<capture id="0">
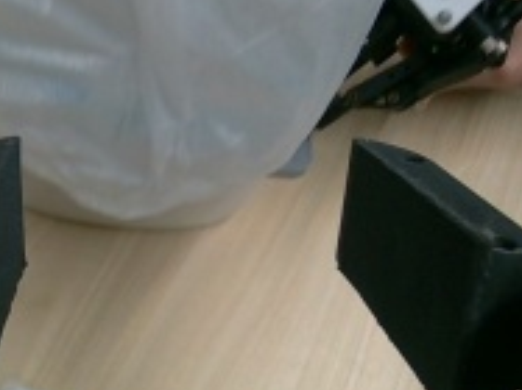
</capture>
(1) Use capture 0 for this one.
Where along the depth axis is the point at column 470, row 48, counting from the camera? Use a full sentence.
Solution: The point at column 470, row 48 is at a depth of 0.340 m.
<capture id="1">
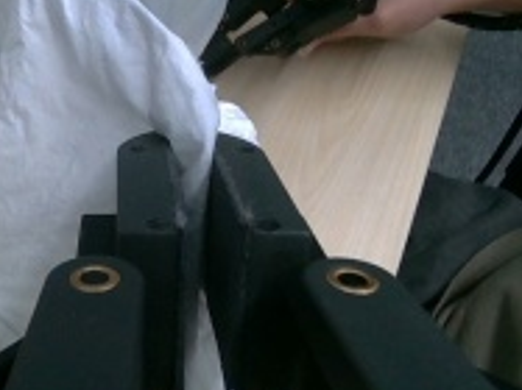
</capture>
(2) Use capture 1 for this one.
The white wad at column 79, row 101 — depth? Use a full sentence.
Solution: The white wad at column 79, row 101 is at a depth of 0.113 m.
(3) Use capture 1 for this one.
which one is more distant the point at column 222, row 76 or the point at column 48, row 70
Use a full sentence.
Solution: Of the point at column 222, row 76 and the point at column 48, row 70, the one sitting further away is the point at column 222, row 76.
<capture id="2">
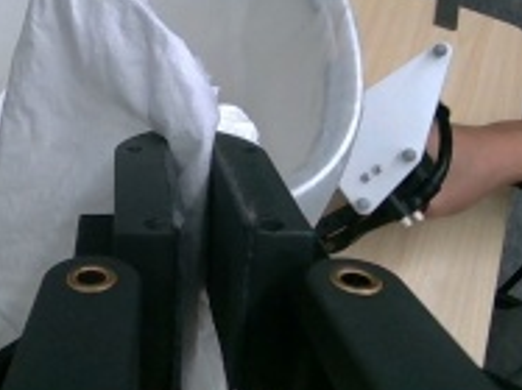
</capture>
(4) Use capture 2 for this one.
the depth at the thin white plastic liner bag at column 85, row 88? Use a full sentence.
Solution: The thin white plastic liner bag at column 85, row 88 has a depth from the camera of 0.110 m.
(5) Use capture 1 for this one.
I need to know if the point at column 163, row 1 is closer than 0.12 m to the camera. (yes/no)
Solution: No
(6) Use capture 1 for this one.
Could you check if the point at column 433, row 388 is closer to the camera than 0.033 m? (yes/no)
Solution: No
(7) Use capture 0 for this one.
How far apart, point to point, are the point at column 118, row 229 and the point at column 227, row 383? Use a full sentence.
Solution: The distance from the point at column 118, row 229 to the point at column 227, row 383 is 0.102 m.
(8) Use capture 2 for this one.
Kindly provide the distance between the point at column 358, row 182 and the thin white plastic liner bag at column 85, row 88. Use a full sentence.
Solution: The straight-line distance between the point at column 358, row 182 and the thin white plastic liner bag at column 85, row 88 is 0.234 m.
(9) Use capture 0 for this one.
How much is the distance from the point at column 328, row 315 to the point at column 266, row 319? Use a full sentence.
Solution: The actual distance between the point at column 328, row 315 and the point at column 266, row 319 is close to 0.035 m.
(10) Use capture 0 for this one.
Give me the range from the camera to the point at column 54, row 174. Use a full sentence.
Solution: The point at column 54, row 174 has a depth from the camera of 0.217 m.
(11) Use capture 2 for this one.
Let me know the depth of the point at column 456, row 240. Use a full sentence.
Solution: The point at column 456, row 240 sits 0.493 m from the camera.
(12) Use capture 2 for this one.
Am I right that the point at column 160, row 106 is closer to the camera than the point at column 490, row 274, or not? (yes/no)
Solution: Yes
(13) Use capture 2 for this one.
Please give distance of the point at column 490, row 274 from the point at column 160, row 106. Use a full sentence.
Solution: The estimated distance from the point at column 160, row 106 to the point at column 490, row 274 is 0.426 m.
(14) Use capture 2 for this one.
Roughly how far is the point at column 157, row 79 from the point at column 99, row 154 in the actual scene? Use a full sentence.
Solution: A straight line from the point at column 157, row 79 to the point at column 99, row 154 would be 0.022 m long.
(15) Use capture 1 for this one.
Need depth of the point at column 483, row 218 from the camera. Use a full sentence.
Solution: The point at column 483, row 218 lies at roughly 0.568 m from the camera.
